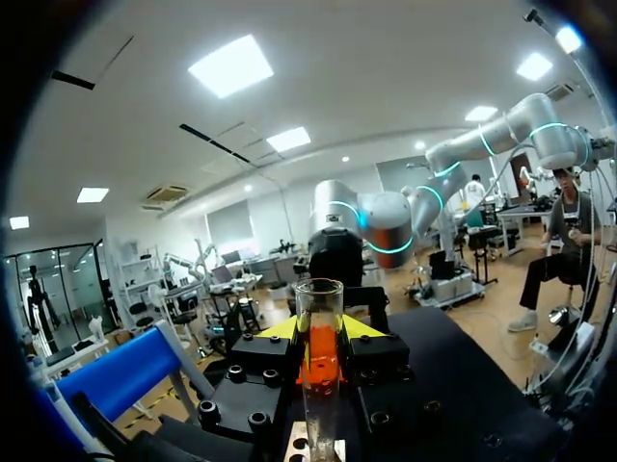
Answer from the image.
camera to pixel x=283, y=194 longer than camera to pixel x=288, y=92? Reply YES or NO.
YES.
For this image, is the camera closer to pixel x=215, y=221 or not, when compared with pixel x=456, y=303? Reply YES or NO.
NO.
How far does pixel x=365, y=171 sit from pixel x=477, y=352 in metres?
5.30 m.
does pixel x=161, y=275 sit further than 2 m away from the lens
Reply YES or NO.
YES.
